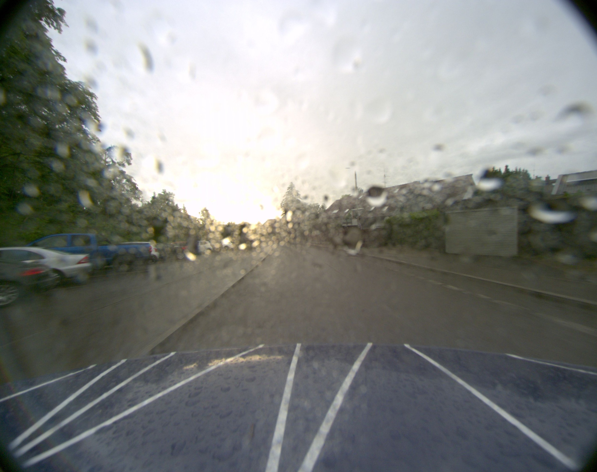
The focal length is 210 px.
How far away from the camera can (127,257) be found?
35.2 ft

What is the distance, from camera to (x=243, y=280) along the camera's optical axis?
26.7ft

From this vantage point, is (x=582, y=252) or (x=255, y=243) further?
(x=255, y=243)

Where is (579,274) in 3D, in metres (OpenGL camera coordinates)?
(8.11, -1.05, -6.07)

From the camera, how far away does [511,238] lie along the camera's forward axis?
925 centimetres

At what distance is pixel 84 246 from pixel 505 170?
26.4 metres

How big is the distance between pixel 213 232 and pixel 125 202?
42.5 feet

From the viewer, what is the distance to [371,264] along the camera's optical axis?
1099 centimetres

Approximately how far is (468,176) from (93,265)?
1316 inches

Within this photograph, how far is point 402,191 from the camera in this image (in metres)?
29.9

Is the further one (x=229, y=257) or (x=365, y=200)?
(x=365, y=200)

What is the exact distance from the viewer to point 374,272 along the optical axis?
8880 millimetres

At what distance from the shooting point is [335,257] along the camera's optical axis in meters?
15.1

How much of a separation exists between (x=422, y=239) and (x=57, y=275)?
1984cm

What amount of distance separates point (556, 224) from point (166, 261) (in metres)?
21.7

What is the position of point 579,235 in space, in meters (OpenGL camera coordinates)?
(9.98, 0.11, -7.48)

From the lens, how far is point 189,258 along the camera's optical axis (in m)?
19.5

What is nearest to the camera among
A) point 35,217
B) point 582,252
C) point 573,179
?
point 582,252

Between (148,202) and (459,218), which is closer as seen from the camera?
(459,218)

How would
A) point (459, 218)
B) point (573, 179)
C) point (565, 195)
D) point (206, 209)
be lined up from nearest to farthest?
point (459, 218)
point (565, 195)
point (573, 179)
point (206, 209)

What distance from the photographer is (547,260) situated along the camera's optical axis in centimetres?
817

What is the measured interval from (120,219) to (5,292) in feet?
87.8

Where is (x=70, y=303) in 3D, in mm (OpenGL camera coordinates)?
(-6194, -1769, -5676)
